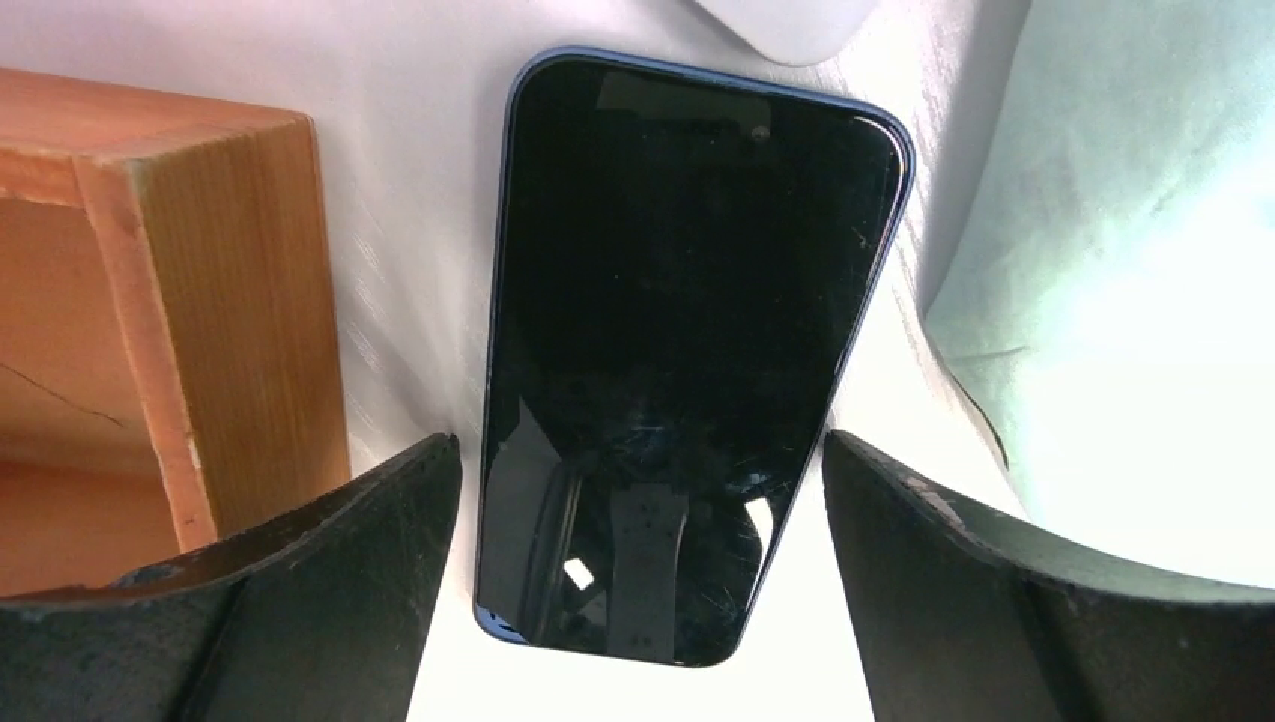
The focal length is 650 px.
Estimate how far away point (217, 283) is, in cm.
9.7
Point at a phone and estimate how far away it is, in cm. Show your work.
Pixel: (684, 361)
Endpoints: (489, 334), (835, 395)
Apparent size = √((835 - 489)² + (395 - 334)²) = 351 px
Actual size ≈ 7.2 cm
Depth = focal length × actual size / apparent size = 650 × 7.2 / 351 = 13.3 cm
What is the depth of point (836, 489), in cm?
13.5
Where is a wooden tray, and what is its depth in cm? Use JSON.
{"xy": [196, 301], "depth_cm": 9.3}
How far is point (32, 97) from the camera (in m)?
0.099
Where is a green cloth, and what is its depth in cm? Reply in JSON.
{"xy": [1113, 271], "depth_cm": 10.3}
